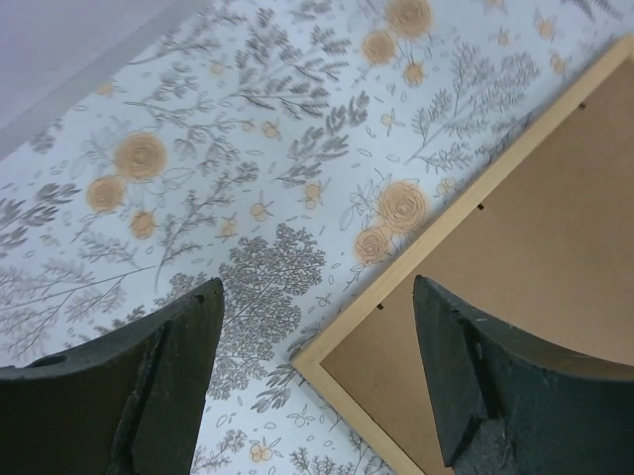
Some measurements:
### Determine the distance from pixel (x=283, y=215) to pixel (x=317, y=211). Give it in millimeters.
Measured point to point, pixel (x=283, y=215) and pixel (x=317, y=211) are 28 millimeters apart.

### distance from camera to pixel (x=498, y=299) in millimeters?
From where the picture was taken, pixel (x=498, y=299) is about 326 millimeters away.

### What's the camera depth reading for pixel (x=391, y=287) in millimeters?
Looking through the camera, pixel (x=391, y=287) is about 317 millimeters away.

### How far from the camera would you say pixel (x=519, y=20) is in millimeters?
The scene depth at pixel (x=519, y=20) is 349 millimeters.

